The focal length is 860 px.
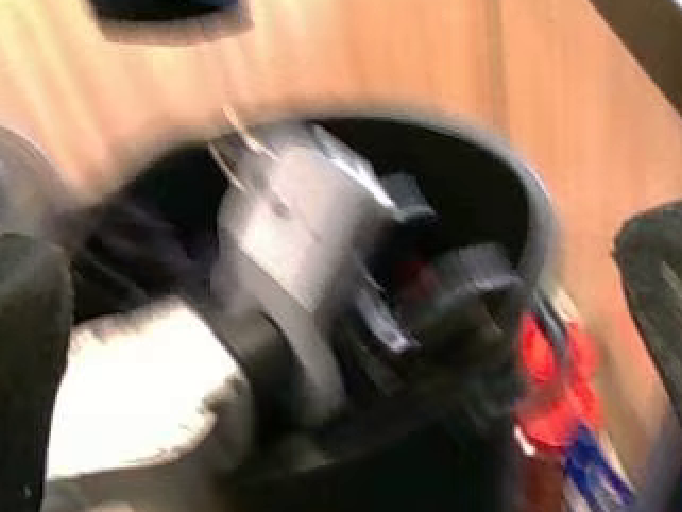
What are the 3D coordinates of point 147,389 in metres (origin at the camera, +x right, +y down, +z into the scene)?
(-0.068, 0.047, 0.300)

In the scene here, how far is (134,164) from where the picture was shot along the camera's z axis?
0.52m

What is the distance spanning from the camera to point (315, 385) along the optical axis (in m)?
0.32

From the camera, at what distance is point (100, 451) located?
29.2cm

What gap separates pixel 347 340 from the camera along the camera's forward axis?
327mm

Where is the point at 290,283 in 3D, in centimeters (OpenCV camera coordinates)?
(-1.9, 1.0, 31.6)

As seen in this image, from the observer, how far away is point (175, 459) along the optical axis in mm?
292

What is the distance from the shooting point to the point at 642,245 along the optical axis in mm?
99

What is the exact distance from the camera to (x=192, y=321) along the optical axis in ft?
1.04

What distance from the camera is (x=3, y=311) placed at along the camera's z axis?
7.4cm

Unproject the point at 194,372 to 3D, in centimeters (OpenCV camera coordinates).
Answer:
(-5.2, 4.2, 30.4)

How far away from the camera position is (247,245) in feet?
1.05
